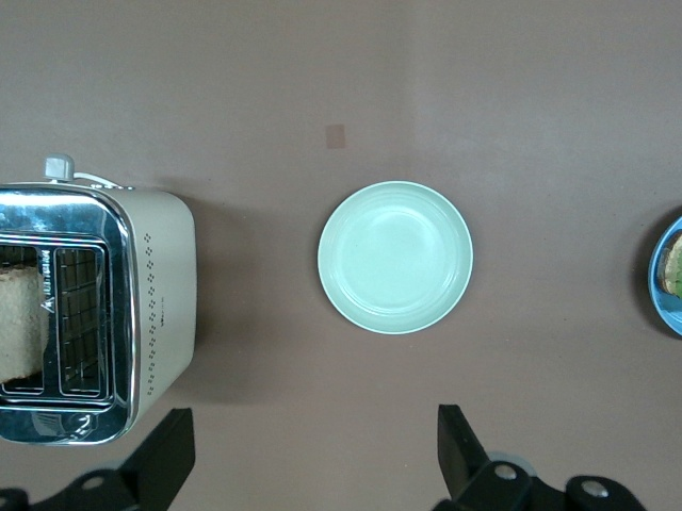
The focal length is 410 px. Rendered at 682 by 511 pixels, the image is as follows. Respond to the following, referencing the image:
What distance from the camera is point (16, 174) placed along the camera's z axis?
528 mm

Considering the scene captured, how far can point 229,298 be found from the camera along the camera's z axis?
557mm

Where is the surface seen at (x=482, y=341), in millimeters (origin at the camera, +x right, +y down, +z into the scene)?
(191, 112, 571)

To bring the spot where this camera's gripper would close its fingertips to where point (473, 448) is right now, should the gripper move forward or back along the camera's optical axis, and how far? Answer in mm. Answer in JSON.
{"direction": "back", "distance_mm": 47}

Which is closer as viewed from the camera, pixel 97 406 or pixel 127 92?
pixel 97 406

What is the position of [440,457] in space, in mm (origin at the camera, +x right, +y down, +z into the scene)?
(34, 69, 143)

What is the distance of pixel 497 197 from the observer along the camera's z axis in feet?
1.78

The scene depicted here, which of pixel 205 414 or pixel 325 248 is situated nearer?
pixel 325 248

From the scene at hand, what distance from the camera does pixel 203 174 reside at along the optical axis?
533 millimetres

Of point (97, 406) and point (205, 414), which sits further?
point (205, 414)

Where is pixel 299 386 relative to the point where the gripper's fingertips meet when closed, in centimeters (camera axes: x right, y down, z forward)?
(-5.2, 11.5, 41.2)

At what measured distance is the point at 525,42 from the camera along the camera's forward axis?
20.34 inches

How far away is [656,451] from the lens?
0.60 m

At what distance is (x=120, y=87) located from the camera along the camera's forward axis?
1.694ft

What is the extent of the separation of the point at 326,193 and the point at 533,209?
275 mm

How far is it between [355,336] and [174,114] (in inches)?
14.74

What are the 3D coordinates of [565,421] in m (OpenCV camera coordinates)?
(0.318, 0.232, 0.590)

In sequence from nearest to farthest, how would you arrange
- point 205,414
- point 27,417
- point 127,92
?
point 27,417
point 127,92
point 205,414

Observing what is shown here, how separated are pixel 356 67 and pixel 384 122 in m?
0.08

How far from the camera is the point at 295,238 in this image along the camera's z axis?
0.55 meters

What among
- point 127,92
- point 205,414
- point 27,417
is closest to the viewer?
point 27,417

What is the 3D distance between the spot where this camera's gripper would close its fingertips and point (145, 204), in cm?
33.8

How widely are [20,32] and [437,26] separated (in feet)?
1.69

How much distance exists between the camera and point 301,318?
562mm

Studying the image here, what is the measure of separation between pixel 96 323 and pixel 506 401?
0.53 meters

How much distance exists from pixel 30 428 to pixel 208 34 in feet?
1.56

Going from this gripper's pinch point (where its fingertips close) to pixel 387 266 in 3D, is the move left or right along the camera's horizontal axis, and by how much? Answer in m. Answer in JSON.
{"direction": "right", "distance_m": 0.067}
